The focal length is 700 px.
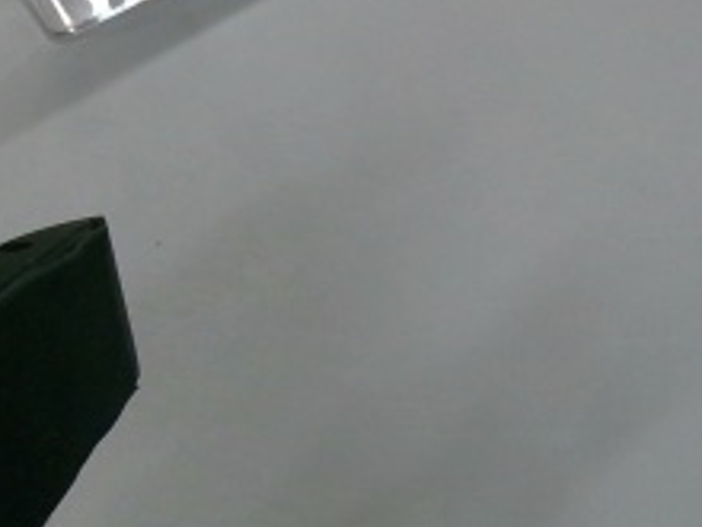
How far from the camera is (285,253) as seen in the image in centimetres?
19.7

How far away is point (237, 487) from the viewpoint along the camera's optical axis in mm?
165

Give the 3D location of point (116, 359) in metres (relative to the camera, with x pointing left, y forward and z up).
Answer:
(0.029, 0.089, -0.012)

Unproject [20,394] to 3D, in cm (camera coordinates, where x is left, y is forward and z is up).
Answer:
(3.3, 7.2, -1.3)

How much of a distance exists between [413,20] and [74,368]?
191 mm

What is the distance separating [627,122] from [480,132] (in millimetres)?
46

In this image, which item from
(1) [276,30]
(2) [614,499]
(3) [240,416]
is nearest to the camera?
(2) [614,499]

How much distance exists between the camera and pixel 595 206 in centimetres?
19.4

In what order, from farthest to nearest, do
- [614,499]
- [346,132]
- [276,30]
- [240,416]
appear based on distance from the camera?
[276,30] > [346,132] > [240,416] > [614,499]

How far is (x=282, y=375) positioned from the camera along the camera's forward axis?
178 millimetres

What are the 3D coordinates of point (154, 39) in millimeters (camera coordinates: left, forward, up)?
(64, 245, 74)

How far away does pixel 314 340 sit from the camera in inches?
7.16

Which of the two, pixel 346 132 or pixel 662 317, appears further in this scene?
pixel 346 132

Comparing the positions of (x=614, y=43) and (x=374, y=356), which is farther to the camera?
(x=614, y=43)

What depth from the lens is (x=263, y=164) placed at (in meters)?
0.21

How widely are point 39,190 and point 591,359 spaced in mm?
165

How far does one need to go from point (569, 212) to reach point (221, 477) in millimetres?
117

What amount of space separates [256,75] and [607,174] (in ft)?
0.38

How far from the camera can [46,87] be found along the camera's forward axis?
9.38 inches

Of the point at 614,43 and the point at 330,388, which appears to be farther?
the point at 614,43

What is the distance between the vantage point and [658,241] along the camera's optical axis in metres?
0.19

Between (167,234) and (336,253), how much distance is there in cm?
4.9

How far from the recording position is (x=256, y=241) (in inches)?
7.86
